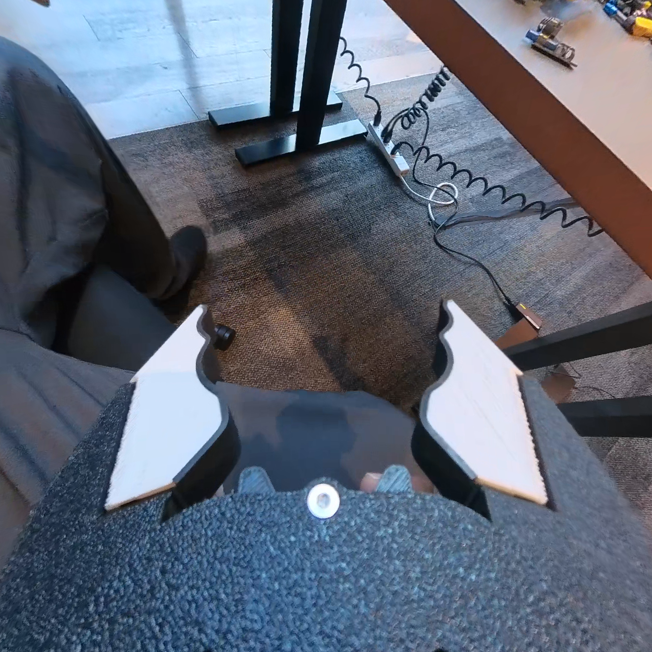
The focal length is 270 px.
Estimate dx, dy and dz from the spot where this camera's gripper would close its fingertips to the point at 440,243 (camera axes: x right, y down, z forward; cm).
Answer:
(44.2, -30.2, 90.1)

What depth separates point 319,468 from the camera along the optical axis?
0.197 m

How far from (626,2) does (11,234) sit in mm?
635

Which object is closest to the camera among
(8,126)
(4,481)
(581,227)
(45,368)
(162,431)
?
(162,431)

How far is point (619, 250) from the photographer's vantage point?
1269 mm

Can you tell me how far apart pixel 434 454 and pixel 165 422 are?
0.069m

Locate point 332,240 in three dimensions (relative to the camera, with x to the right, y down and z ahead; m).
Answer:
(0.022, -0.299, 0.953)

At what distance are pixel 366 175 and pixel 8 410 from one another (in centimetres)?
119.3

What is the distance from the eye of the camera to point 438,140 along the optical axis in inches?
50.01

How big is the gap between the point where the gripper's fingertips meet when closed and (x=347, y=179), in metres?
1.070

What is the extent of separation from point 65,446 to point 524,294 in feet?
4.246

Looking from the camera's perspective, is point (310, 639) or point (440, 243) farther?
point (440, 243)

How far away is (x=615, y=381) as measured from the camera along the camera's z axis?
1.001m

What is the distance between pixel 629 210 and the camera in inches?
7.41

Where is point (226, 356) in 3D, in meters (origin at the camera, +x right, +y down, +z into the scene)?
(-0.272, 0.084, 0.749)

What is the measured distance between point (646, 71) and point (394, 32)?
1.871 meters

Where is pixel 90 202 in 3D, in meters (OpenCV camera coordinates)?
(-0.261, -0.136, 0.303)

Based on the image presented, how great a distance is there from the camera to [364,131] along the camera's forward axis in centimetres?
113.6

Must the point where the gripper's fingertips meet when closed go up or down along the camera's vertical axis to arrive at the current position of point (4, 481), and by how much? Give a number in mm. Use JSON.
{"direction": "down", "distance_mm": 95}

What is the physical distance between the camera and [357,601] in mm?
40

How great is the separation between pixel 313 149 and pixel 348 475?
119.3cm

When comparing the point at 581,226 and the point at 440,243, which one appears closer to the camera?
the point at 440,243

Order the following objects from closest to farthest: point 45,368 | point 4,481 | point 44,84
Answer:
point 4,481 < point 45,368 < point 44,84

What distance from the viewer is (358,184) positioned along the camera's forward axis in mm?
1068

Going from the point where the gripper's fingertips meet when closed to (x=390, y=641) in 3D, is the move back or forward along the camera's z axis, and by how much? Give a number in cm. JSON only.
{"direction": "back", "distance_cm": 11.6}

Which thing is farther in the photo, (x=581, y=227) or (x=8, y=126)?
(x=581, y=227)

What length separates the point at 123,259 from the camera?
16.67 inches
